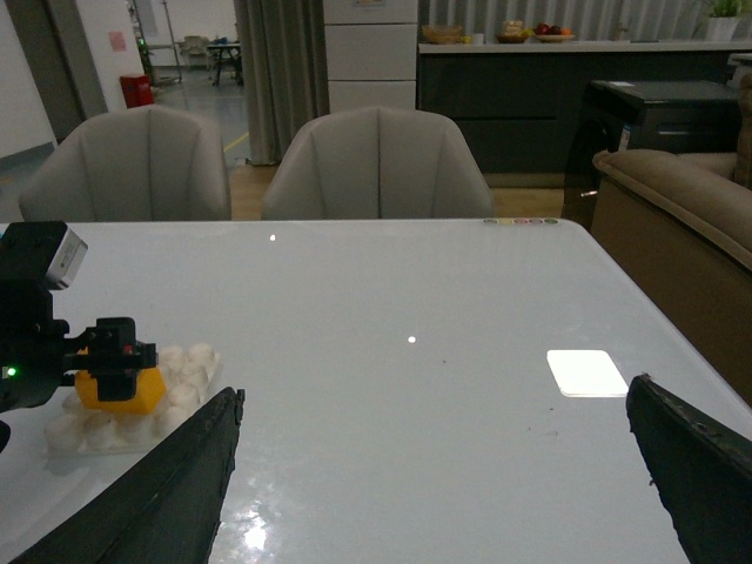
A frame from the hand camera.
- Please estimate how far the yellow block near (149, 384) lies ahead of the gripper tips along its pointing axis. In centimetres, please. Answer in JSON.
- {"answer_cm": 23.9}
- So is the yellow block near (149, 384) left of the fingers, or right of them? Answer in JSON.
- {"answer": "left"}
